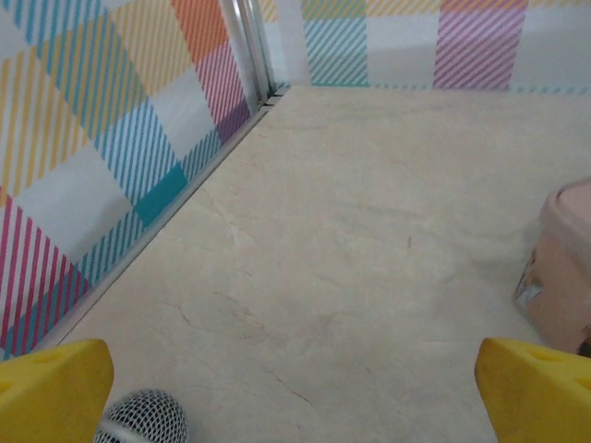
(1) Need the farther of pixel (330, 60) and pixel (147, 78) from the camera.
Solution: pixel (330, 60)
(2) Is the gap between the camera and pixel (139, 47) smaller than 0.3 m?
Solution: no
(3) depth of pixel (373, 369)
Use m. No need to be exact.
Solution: 0.22
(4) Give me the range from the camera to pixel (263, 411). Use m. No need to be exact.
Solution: 0.21
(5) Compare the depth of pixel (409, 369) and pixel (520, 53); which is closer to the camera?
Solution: pixel (409, 369)
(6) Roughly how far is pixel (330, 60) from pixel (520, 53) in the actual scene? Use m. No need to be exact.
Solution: 0.23
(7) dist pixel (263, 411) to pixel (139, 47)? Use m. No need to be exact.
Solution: 0.37
